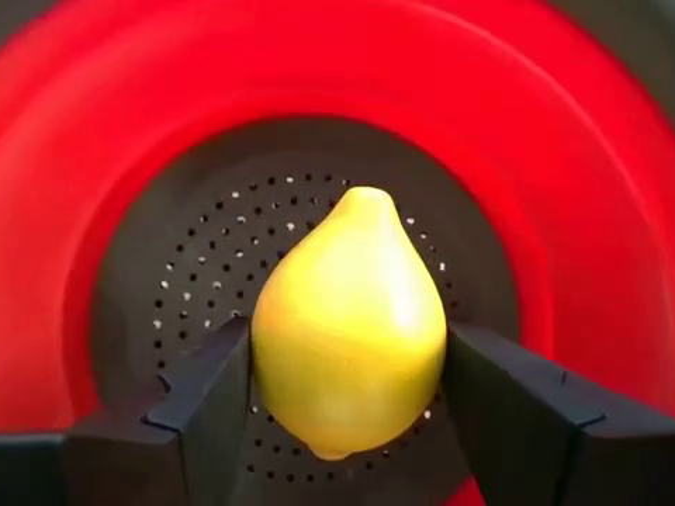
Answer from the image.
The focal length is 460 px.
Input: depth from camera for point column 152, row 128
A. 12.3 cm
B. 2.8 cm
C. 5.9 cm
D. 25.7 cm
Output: A
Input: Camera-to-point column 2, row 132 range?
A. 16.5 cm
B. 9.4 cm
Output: B
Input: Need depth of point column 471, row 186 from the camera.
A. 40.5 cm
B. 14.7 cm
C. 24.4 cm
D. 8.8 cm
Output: B
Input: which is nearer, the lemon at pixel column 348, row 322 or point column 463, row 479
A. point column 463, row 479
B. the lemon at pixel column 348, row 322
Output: B
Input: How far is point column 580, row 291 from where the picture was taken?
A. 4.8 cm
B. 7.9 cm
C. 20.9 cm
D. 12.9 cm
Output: D
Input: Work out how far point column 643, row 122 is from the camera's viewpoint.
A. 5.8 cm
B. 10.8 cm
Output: B
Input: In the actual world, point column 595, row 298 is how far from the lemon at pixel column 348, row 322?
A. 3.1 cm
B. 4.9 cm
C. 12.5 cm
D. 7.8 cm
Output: D
